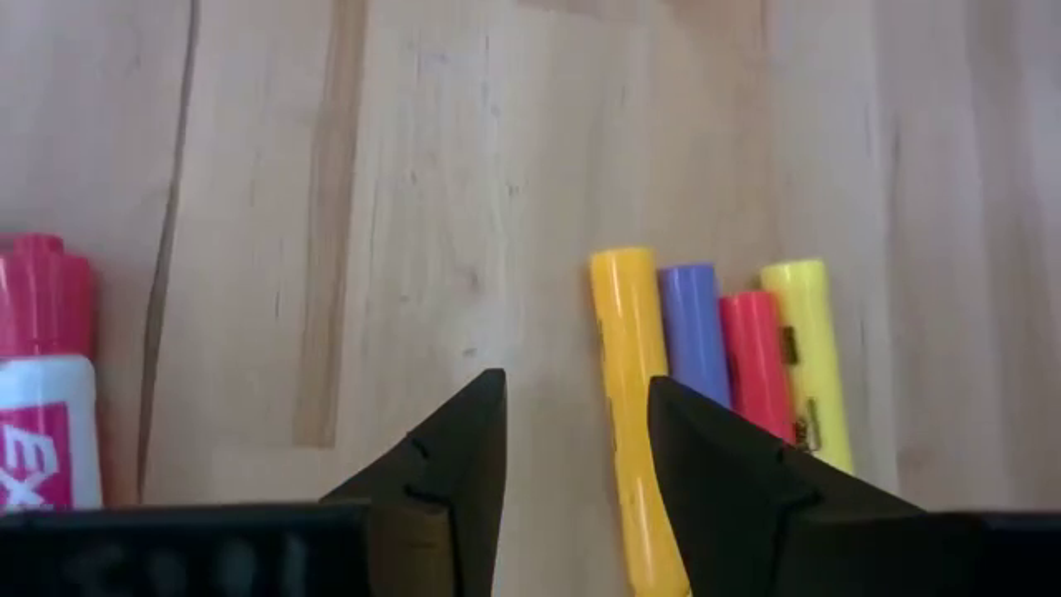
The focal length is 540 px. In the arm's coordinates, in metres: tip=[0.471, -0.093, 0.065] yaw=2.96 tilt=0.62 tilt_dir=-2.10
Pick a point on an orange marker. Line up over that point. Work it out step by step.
Orange marker: at (627, 382)
Going straight down, the gripper lands at: (534, 406)
Offset right in the picture ≈ 0.022 m
Offset up in the picture ≈ 0.006 m
Picture right, in the arm's axes = (cos(yaw), sin(yaw)) = (cos(2.96), sin(2.96)) = (-0.984, 0.181)
Picture up, in the arm's axes = (-sin(yaw), cos(yaw)) = (-0.181, -0.984)
Move = offset right × picture right + offset up × picture up = 0.022 × (-0.984, 0.181) + 0.006 × (-0.181, -0.984) = (-0.023, -0.002) m
Target = tip + move = (0.471, -0.093) + (-0.023, -0.002) = (0.448, -0.095) m
Distance to move = √((-0.023)² + (-0.002)²) = 0.023 m
Lined up before the move (within 0.02 m)? 0.023 ≥ 0.02, so no
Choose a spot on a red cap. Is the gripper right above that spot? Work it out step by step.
Red cap: at (45, 302)
Going straight down, the gripper lands at: (534, 406)
Offset right in the picture ≈ -0.113 m
Offset up in the picture ≈ 0.020 m
Picture right, in the arm's axes = (cos(yaw), sin(yaw)) = (cos(2.96), sin(2.96)) = (-0.984, 0.181)
Picture up, in the arm's axes = (-sin(yaw), cos(yaw)) = (-0.181, -0.984)
Move = offset right × picture right + offset up × picture up = -0.113 × (-0.984, 0.181) + 0.020 × (-0.181, -0.984) = (0.108, -0.040) m
Target = tip + move = (0.471, -0.093) + (0.108, -0.040) = (0.579, -0.133) m
Distance to move = √(0.108² + (-0.040)²) = 0.115 m
Lined up (within 0.02 m)? 0.115 ≥ 0.02, so no
